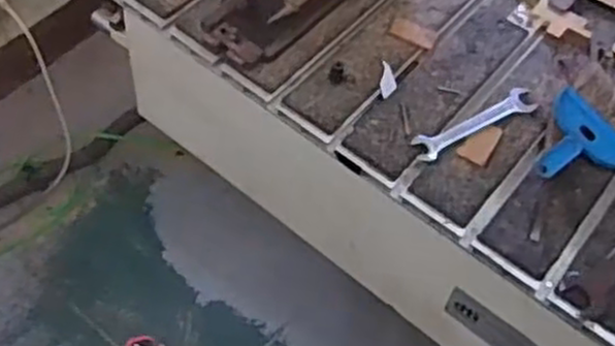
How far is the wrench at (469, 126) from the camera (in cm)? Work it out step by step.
Edge pixels: (420, 150), (531, 95)
True size across the line of sight ~ 16.0 cm
Apparent size = sqrt((531 - 420)**2 + (150 - 95)**2) = 124 px
Focal length ~ 760 px
Depth = focal length * true size / apparent size = 760 * 16.0 / 124 = 98.1 cm
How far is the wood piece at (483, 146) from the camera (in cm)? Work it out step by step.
Edge pixels: (497, 126), (474, 166)
True size across the line of sight ~ 5.8 cm
Apparent size = sqrt((497 - 474)**2 + (166 - 126)**2) = 46 px
Depth = focal length * true size / apparent size = 760 * 5.8 / 46 = 95.8 cm
